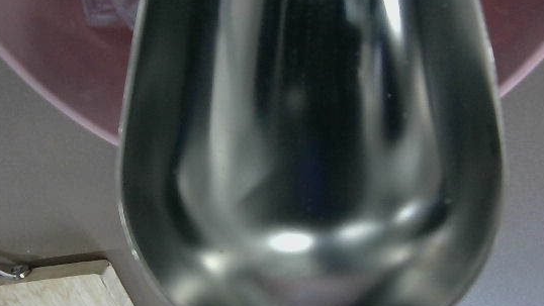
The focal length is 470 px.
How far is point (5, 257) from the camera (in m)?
0.334
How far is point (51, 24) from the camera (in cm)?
17.3
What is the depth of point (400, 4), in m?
0.124
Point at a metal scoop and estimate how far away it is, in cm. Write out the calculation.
Pixel: (308, 180)
Edges: (122, 221), (496, 221)
Span in the image = 496 − 122 = 374 px
True span ≈ 11.0 cm
Depth = focal length × true span ÷ span in the image = 470 × 11.0 ÷ 374 = 13.8 cm
